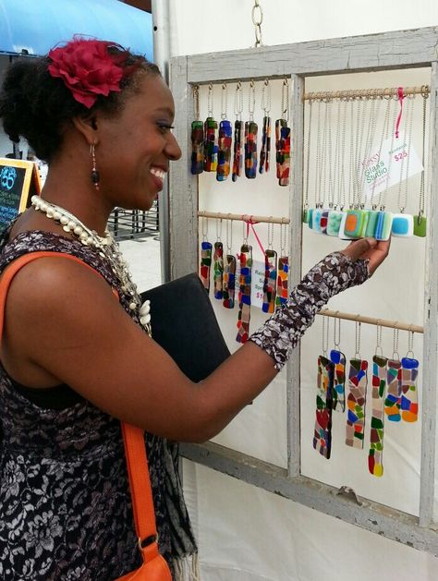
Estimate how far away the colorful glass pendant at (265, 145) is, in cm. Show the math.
Edge pixels: (267, 115), (263, 173)
Physical size ~ 12.8 cm
Size in the image = sqrt((267 - 263)**2 + (173 - 115)**2) = 58 px
Focal length ~ 660 px
Depth = focal length * physical size / size in the image = 660 * 12.8 / 58 = 145.7 cm
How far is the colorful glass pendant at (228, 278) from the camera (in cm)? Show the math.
Edge pixels: (230, 254), (227, 308)
Physical size ~ 13.1 cm
Size in the image = sqrt((230 - 227)**2 + (308 - 254)**2) = 54 px
Depth = focal length * physical size / size in the image = 660 * 13.1 / 54 = 160.1 cm
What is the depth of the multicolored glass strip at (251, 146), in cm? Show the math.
Edge pixels: (251, 120), (251, 179)
Physical size ~ 13.0 cm
Size in the image = 179 - 120 = 59 px
Depth = focal length * physical size / size in the image = 660 * 13.0 / 59 = 145.4 cm
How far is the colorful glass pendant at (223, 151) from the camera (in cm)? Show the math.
Edge pixels: (226, 119), (222, 181)
Physical size ~ 13.9 cm
Size in the image = sqrt((226 - 222)**2 + (181 - 119)**2) = 62 px
Depth = focal length * physical size / size in the image = 660 * 13.9 / 62 = 148.0 cm
